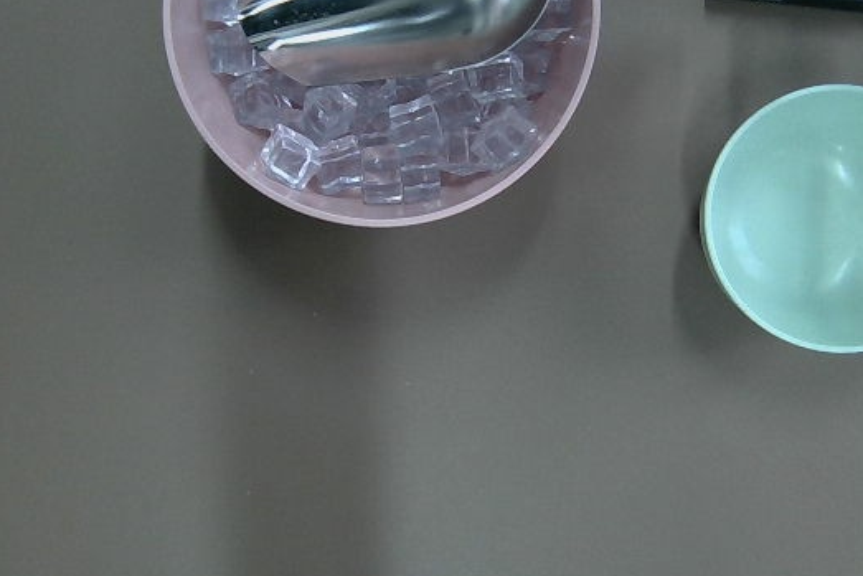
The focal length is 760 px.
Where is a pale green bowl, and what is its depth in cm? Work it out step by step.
Location: (830, 215)
Edge pixels: (830, 86), (830, 350)
Apparent size = 350 - 86 = 264 px
Actual size: about 13.4 cm
Depth = focal length * actual size / apparent size = 760 * 13.4 / 264 = 38.6 cm
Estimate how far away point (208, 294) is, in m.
0.439
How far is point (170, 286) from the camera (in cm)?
43.9
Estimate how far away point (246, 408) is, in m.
0.436
